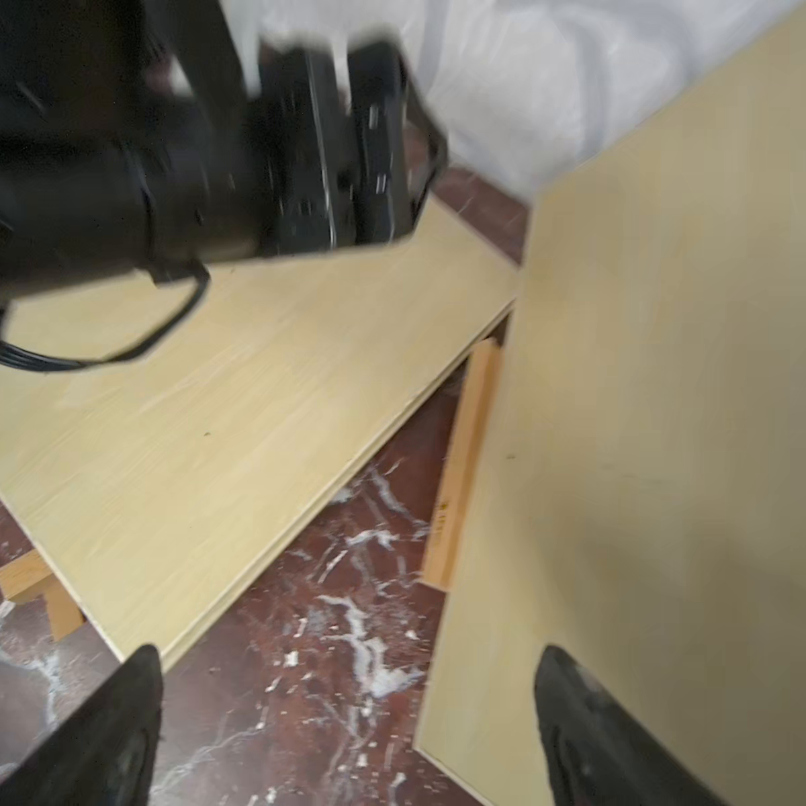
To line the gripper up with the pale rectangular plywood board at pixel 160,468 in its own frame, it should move 0.129 metres left and 0.086 metres down.
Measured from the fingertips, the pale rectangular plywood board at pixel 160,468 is 0.250 metres away.
